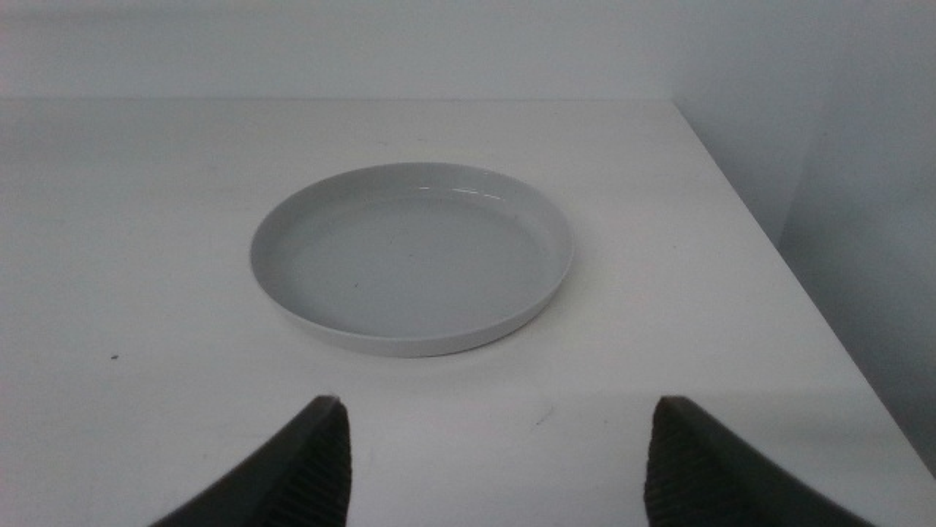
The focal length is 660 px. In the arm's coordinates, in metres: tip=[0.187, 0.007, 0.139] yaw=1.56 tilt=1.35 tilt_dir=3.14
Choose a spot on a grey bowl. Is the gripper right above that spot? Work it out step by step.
Grey bowl: at (413, 256)
Spot straight below the gripper: below the picture
Offset right in the picture: about -0.043 m
Offset up in the picture: about 0.263 m
Picture right, in the arm's axes = (cos(yaw), sin(yaw)) = (cos(1.56), sin(1.56)) = (0.011, 1.000)
Picture up, in the arm's axes = (-sin(yaw), cos(yaw)) = (-1.000, 0.011)
Move = offset right * picture right + offset up * picture up = -0.043 * (0.011, 1.000) + 0.263 * (-1.000, 0.011) = (-0.263, -0.040) m
Goal = tip + move = (0.187, 0.007) + (-0.263, -0.040) = (-0.076, -0.033) m
Length of the move = sqrt((-0.263)^2 + (-0.040)^2) = 0.266 m
Lined up (within 0.02 m)? 0.266 >= 0.02, so no
